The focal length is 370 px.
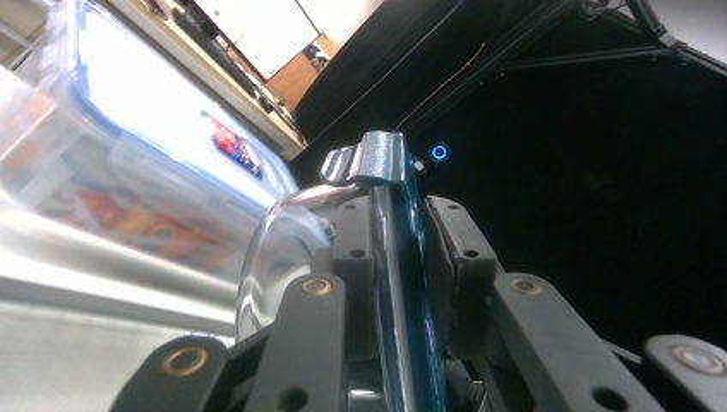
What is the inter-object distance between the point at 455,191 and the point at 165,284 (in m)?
1.313

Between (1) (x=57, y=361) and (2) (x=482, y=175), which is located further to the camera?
(2) (x=482, y=175)

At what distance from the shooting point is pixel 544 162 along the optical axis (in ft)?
4.347

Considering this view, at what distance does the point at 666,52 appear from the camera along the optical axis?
3.841ft

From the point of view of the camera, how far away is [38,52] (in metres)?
0.172

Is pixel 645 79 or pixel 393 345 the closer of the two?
pixel 393 345

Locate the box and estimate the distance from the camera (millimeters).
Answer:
(127, 129), 156 millimeters

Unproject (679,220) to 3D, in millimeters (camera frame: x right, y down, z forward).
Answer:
(967, 47, 1120)

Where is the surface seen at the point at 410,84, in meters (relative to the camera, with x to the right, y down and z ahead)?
(0.185, -0.457, 1.409)

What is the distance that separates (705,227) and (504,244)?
0.562m

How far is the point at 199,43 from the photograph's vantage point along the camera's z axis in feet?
4.630

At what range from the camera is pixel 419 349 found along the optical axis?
9.0 centimetres

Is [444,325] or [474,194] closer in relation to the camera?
[444,325]

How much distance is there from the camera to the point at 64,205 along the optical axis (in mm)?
170

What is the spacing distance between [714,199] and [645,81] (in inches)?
16.88

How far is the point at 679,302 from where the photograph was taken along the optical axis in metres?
1.078

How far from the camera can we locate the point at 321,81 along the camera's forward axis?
204.5cm

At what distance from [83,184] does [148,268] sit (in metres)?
0.061
